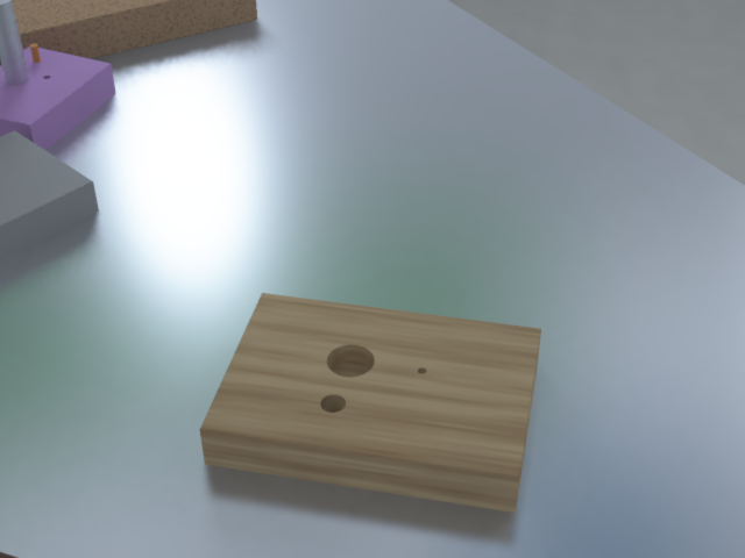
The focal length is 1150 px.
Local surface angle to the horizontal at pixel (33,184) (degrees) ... 0
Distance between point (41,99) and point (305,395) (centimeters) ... 33.0
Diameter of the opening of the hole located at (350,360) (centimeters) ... 2.3
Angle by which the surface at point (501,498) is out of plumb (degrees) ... 0
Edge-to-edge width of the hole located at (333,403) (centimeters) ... 1.2
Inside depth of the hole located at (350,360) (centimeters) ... 1.1
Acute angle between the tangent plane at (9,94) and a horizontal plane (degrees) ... 0
